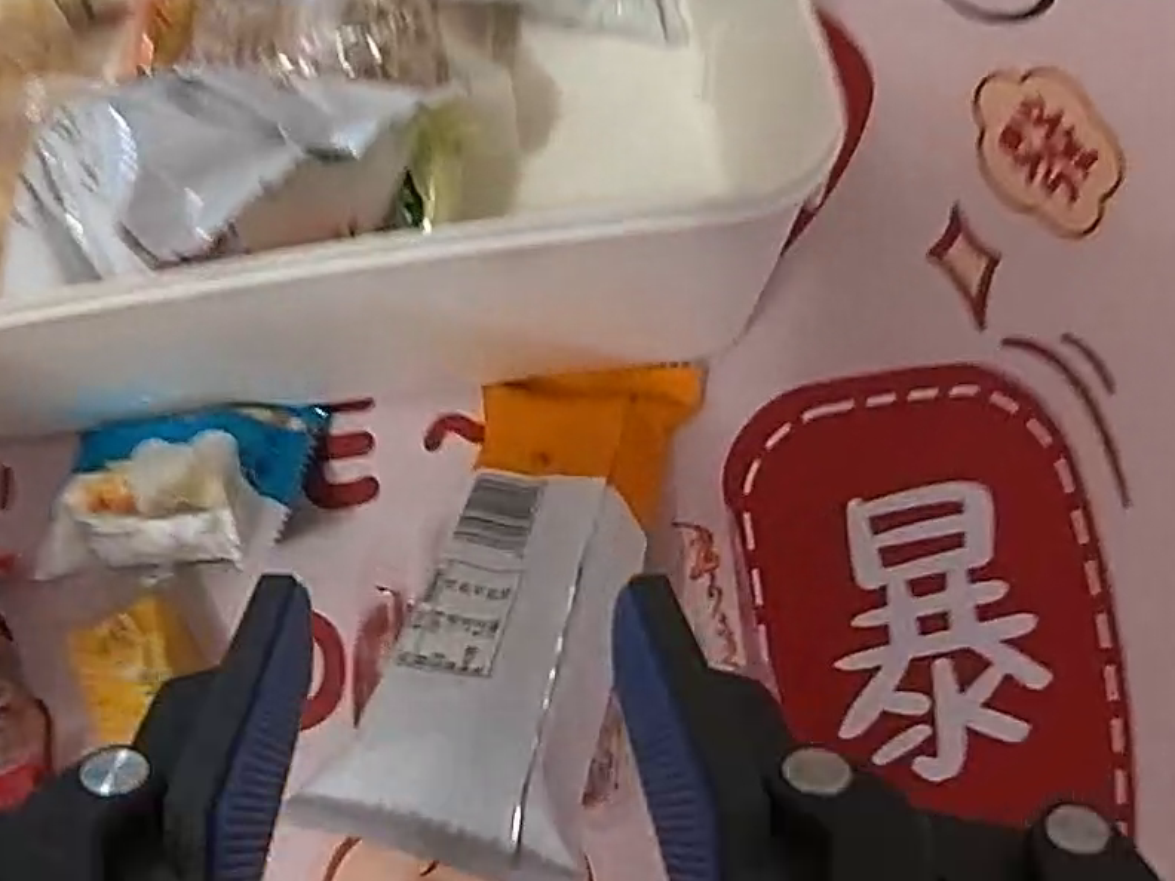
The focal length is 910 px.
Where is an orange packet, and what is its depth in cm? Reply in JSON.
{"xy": [592, 441], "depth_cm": 20.5}
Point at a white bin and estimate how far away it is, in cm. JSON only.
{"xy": [192, 367], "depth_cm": 19.5}
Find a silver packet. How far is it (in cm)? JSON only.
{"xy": [481, 678], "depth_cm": 14.7}
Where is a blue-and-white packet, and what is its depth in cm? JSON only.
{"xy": [177, 485], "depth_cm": 20.1}
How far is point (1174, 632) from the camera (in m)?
0.166
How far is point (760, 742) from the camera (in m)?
0.082
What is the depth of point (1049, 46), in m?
0.226
